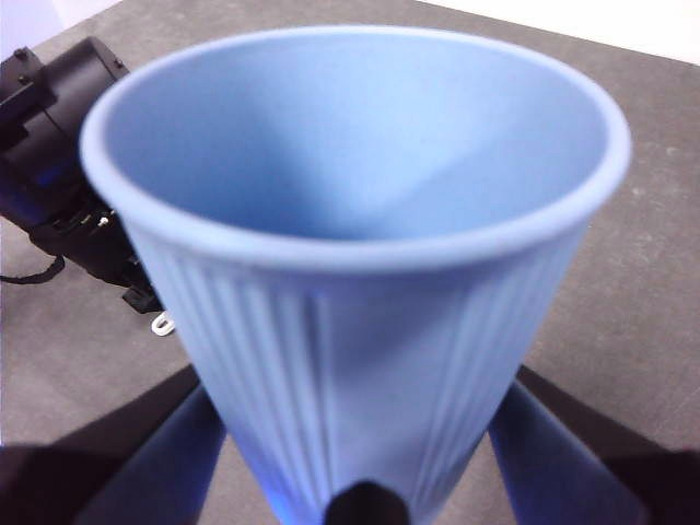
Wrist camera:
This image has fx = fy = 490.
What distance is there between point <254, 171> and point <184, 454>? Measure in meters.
0.061 m

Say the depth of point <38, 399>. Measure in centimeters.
38.7 cm

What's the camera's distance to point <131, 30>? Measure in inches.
29.5 in

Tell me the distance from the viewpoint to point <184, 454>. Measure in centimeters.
9.6 cm

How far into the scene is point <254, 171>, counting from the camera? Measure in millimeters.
111 mm

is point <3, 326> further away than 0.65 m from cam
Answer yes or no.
No

